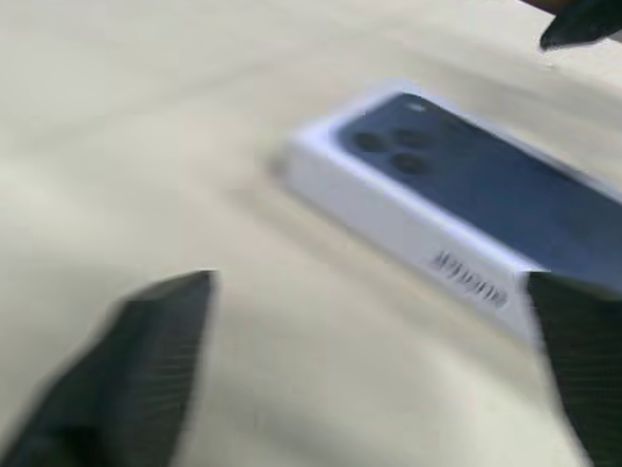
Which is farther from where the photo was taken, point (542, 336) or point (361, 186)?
point (361, 186)

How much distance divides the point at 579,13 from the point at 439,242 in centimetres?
12.7

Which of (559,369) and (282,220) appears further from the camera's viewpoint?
(282,220)

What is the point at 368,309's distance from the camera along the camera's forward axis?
0.534 ft

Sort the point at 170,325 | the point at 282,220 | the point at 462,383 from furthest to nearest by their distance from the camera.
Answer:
the point at 282,220 > the point at 462,383 > the point at 170,325

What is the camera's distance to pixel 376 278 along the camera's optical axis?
0.574 feet

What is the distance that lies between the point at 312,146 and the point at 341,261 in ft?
0.16

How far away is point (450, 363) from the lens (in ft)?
0.50

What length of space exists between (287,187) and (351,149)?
0.04m

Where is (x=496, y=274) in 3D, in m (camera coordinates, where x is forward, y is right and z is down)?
(0.157, 0.065, 0.014)

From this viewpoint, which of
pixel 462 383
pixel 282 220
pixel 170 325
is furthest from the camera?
pixel 282 220

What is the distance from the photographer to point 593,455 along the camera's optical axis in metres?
0.07

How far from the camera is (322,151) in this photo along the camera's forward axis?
0.18 m

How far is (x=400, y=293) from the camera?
0.17m

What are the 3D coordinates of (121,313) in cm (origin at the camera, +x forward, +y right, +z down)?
(7.5, -3.1, 1.3)

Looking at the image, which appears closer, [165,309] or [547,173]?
[165,309]

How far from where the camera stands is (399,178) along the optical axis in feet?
0.58

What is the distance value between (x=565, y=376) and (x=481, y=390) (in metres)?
0.07

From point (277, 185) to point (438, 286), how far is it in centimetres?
8.2

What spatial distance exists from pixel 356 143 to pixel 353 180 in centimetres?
2.1

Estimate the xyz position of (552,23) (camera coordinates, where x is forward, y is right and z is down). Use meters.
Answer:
(0.203, 0.109, -0.095)

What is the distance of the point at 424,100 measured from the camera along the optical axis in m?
0.23

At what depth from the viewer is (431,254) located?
17.1cm
